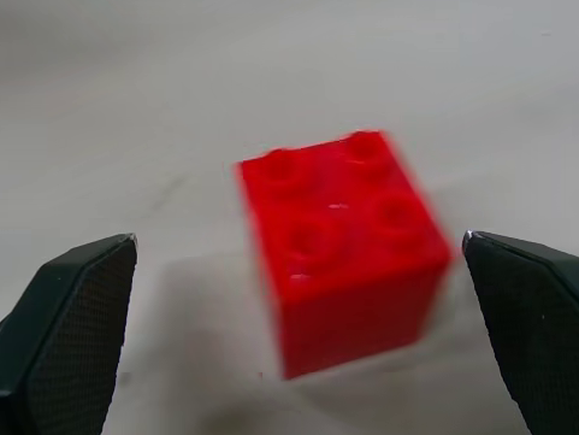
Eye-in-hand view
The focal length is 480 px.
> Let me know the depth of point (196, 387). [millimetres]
95 millimetres
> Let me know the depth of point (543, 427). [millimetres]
76 millimetres
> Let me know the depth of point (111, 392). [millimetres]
84 millimetres
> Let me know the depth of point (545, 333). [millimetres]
75 millimetres
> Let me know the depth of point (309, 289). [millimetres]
76 millimetres
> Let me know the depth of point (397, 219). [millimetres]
83 millimetres
